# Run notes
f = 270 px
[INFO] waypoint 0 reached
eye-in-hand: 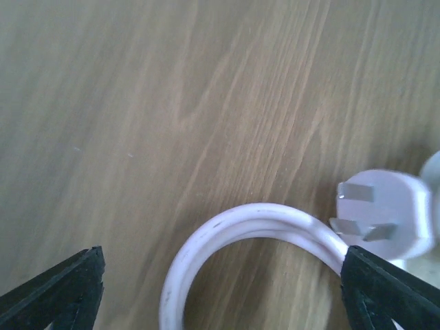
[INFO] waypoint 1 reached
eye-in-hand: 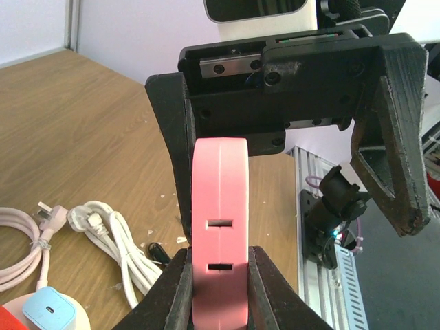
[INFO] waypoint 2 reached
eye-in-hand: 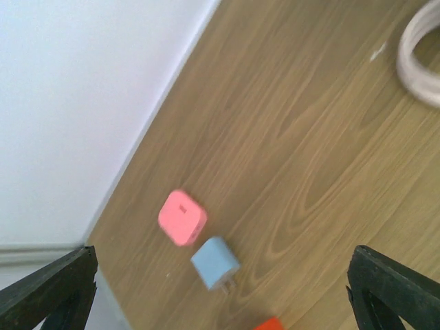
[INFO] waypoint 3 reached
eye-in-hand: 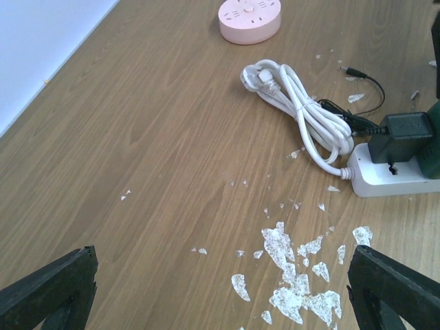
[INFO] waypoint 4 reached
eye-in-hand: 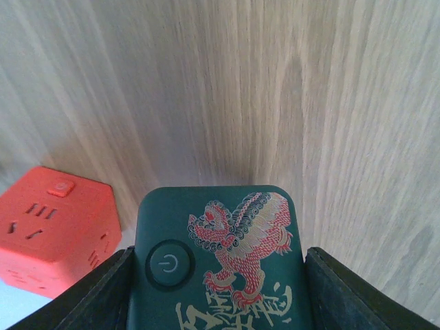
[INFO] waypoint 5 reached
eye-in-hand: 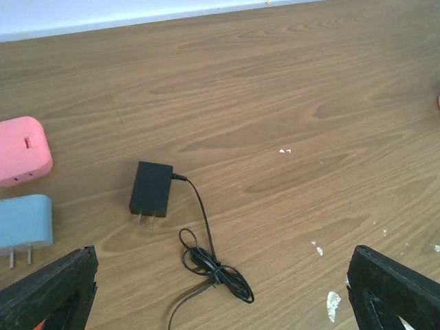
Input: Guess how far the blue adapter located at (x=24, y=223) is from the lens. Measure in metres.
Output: 0.222
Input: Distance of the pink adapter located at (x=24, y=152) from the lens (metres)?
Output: 0.260
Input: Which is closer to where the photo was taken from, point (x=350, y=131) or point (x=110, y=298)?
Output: point (x=110, y=298)
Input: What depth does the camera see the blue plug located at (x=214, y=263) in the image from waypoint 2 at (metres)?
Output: 0.298
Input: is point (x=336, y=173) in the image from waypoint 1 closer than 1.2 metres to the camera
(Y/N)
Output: Y
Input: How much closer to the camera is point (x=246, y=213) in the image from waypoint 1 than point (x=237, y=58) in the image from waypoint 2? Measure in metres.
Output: 0.298
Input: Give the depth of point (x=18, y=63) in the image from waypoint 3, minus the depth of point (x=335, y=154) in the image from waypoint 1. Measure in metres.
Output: -0.373
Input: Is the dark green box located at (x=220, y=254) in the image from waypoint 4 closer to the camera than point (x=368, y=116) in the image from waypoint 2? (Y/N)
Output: Y
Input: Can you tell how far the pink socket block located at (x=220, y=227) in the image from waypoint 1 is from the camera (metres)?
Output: 0.079
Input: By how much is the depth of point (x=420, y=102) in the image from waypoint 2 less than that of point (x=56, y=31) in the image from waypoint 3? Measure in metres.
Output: 0.255
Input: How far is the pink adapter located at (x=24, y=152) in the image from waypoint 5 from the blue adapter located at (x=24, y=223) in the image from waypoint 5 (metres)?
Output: 0.077
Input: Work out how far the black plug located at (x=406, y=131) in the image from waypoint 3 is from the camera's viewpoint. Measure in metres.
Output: 0.227
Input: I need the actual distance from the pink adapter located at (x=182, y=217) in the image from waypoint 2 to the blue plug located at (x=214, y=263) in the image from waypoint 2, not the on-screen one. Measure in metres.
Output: 0.081
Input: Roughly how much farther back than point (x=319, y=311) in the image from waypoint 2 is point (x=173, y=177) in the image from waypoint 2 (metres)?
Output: 0.146
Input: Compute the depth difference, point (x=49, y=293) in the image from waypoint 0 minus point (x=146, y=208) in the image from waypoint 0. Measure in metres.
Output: -0.072
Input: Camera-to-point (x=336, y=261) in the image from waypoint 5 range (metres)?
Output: 0.286
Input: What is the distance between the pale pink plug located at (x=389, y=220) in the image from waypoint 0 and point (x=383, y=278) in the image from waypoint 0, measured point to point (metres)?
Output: 0.034
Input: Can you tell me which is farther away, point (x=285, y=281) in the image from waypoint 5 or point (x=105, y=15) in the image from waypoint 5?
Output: point (x=105, y=15) in the image from waypoint 5
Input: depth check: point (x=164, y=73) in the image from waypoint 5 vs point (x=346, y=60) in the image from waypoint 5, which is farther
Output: point (x=346, y=60) in the image from waypoint 5
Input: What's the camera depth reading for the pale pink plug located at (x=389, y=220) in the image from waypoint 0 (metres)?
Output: 0.097
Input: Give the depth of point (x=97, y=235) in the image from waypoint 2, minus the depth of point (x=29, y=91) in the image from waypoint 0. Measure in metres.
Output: 0.319
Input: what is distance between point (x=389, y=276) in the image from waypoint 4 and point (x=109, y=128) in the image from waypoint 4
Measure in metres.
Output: 0.199
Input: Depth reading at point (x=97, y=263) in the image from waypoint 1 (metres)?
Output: 0.351
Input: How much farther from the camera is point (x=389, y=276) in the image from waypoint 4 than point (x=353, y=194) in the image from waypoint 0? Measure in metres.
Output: 0.064
